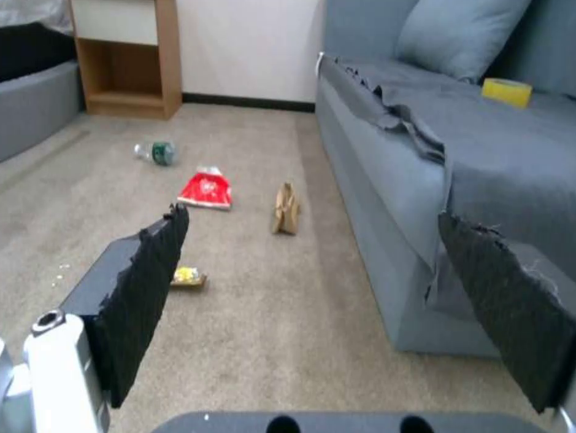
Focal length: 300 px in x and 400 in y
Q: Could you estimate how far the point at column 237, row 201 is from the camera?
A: The depth is 997 mm.
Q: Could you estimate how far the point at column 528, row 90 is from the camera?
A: The depth is 826 mm.
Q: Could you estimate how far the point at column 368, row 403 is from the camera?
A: The depth is 522 mm.
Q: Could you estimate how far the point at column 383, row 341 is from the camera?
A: The depth is 625 mm.
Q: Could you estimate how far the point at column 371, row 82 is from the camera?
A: The depth is 839 mm.
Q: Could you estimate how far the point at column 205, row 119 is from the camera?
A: The depth is 1625 mm.
